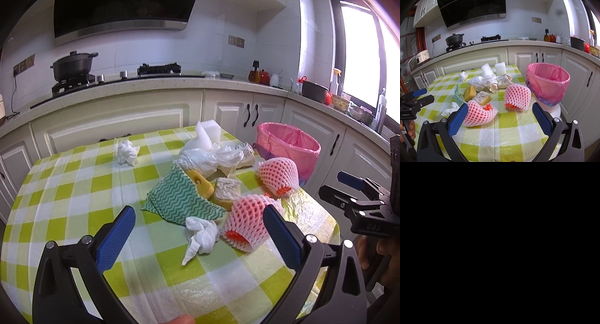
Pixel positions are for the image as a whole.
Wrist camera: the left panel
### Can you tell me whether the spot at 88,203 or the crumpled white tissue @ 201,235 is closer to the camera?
The crumpled white tissue @ 201,235 is closer to the camera.

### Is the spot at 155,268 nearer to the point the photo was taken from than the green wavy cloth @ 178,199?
yes

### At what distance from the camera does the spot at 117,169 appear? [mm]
It's about 355 millimeters away.

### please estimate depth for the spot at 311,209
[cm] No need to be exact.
About 28 centimeters from the camera.

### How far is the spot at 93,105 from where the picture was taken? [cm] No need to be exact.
Its depth is about 42 centimeters.

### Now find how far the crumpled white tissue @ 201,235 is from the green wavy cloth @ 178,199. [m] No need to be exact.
About 0.07 meters, straight-line.

